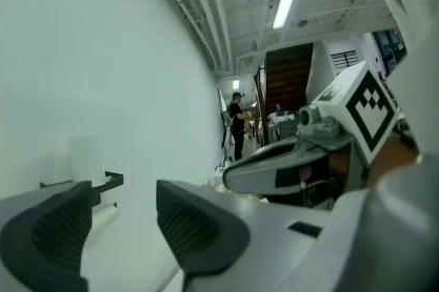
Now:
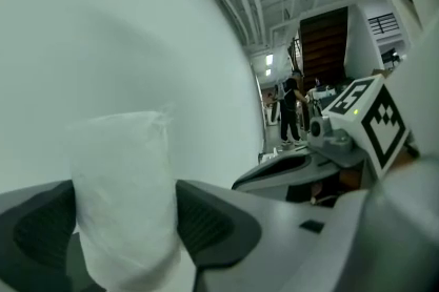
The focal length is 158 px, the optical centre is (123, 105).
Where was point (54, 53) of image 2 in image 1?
[63, 88]
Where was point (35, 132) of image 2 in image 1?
[53, 126]
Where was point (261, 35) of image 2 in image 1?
[228, 62]
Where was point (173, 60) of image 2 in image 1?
[130, 90]
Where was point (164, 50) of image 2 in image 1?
[125, 84]
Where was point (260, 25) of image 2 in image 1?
[228, 54]
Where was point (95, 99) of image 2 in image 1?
[80, 112]
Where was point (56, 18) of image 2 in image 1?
[64, 69]
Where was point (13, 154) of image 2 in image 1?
[43, 134]
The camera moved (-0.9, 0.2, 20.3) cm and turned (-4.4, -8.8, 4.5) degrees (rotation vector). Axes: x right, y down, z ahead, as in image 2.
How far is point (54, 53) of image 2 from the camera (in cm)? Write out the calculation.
Same point in image 1: (63, 88)
Lens distortion: too large to triangulate
Depth by eye ≈ 16.7 cm
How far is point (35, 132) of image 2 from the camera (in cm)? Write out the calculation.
Same point in image 1: (53, 126)
Lens distortion: too large to triangulate
Depth by eye ≈ 14.3 cm
